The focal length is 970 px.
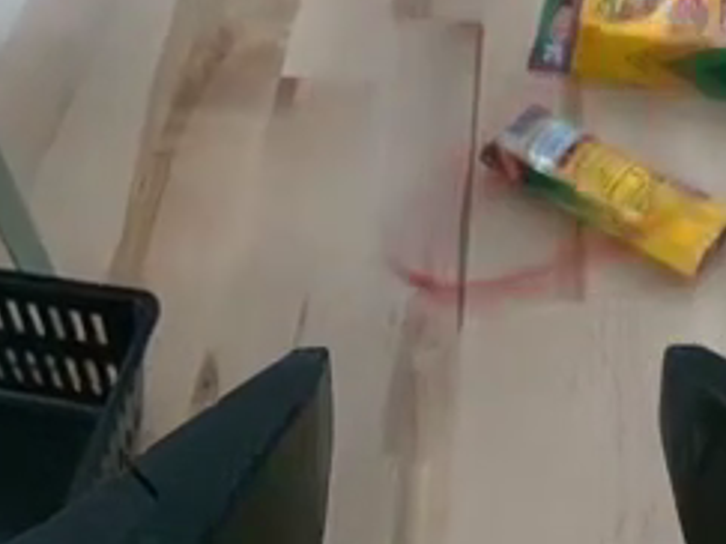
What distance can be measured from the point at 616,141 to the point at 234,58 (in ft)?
0.565

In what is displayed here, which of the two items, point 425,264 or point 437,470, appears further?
point 425,264

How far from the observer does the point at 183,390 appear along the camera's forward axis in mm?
329

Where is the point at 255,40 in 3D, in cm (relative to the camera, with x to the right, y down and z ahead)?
(-4.9, -10.6, 43.8)

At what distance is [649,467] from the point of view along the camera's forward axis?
0.982 ft

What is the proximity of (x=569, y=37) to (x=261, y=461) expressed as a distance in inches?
15.08

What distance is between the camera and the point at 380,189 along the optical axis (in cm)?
37.8

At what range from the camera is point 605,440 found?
1.004ft

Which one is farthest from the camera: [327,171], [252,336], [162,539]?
[327,171]

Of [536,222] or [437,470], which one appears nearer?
[437,470]

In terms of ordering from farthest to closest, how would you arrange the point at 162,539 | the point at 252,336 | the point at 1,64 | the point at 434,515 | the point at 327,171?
the point at 1,64 > the point at 327,171 > the point at 252,336 > the point at 434,515 > the point at 162,539

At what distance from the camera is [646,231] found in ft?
1.113

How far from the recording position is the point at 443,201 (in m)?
0.373

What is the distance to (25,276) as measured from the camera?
29.4 centimetres

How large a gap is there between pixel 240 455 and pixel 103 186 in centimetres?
32.8

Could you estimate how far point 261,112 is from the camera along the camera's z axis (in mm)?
410

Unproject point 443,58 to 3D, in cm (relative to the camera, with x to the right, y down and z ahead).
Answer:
(3.6, -9.5, 42.4)

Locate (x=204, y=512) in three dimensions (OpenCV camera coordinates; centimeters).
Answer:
(-1.1, 1.6, 6.8)

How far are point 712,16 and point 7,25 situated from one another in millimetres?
319

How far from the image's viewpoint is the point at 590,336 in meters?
0.331

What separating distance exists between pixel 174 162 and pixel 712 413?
327 mm

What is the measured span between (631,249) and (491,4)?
0.506 ft

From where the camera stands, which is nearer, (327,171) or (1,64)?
(327,171)
